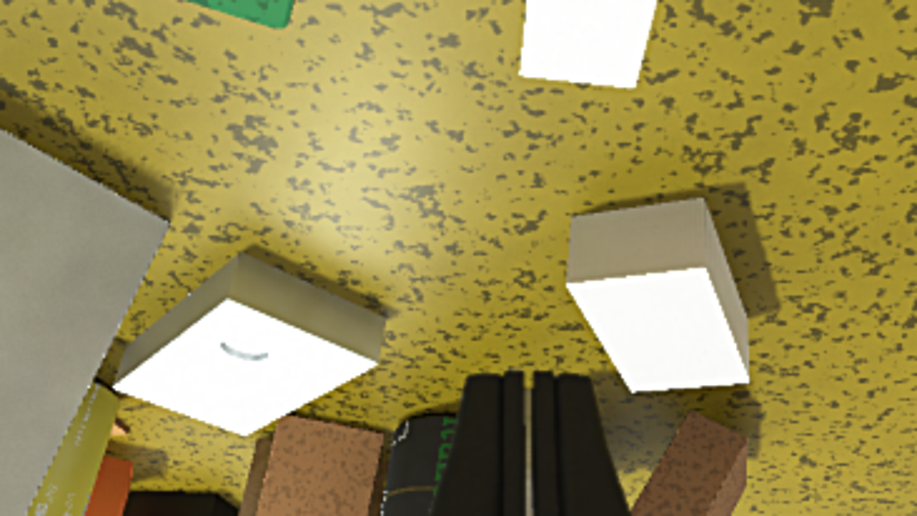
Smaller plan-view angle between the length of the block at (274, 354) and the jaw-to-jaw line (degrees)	51 degrees
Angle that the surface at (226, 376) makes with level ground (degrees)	0 degrees
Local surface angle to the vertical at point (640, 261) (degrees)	1 degree
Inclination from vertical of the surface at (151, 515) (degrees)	1 degree
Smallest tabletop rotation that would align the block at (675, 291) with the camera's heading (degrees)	28 degrees
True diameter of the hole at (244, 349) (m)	0.021 meters
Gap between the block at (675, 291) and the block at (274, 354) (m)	0.101 meters
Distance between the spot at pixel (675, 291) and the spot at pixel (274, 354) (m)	0.179 meters
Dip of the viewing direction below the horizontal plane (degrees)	32 degrees
